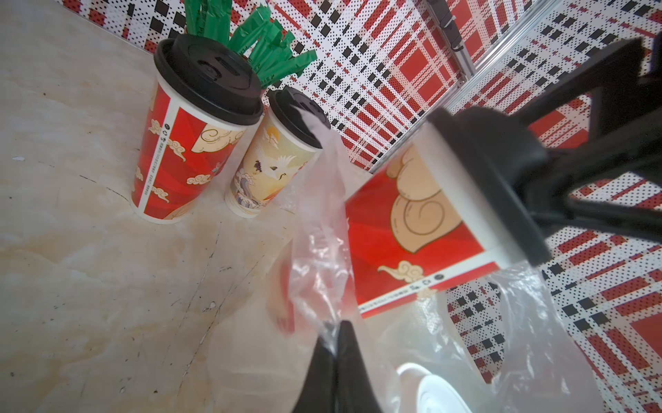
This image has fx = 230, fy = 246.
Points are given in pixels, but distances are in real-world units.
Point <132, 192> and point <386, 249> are 0.289 meters apart.
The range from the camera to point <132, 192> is 0.257 meters.
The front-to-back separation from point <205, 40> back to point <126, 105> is 0.133 meters.
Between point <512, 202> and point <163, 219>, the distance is 0.319 meters.
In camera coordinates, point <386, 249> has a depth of 0.115 meters.
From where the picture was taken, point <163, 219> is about 0.267 meters away.
